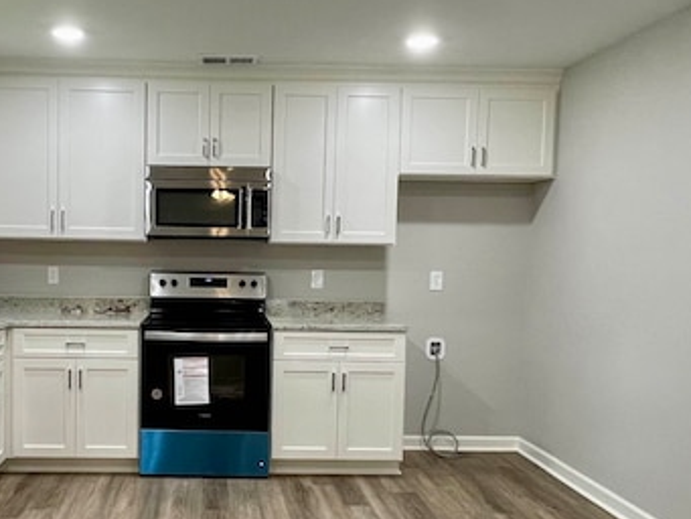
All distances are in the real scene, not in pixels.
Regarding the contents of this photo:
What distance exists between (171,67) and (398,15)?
1.42m

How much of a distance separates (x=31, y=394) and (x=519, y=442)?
315cm

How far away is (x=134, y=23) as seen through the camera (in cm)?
306

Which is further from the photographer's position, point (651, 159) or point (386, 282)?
point (386, 282)

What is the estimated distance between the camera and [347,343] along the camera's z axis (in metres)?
3.77

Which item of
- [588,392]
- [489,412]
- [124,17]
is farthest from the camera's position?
[489,412]

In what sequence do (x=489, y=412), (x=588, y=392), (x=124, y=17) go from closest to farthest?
(x=124, y=17) → (x=588, y=392) → (x=489, y=412)

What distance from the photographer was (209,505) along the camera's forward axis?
124 inches

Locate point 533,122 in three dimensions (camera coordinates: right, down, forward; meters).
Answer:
(1.11, -0.82, 4.21)

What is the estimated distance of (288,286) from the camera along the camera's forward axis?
13.7 ft

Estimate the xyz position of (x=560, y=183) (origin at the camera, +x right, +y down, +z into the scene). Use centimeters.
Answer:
(126, -45, 419)

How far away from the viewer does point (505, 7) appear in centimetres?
308

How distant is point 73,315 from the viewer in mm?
3847

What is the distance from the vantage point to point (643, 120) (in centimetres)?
347

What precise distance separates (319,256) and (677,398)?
6.87 ft

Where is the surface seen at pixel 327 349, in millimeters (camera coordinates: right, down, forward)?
(-124, 533, 3733)

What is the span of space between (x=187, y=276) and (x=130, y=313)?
1.46 ft

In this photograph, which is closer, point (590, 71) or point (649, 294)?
point (649, 294)

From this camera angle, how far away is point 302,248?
4.20m

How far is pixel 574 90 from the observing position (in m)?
4.07

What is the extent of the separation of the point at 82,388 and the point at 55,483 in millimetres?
552

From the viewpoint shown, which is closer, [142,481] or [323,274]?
[142,481]

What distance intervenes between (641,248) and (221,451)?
2.41 meters
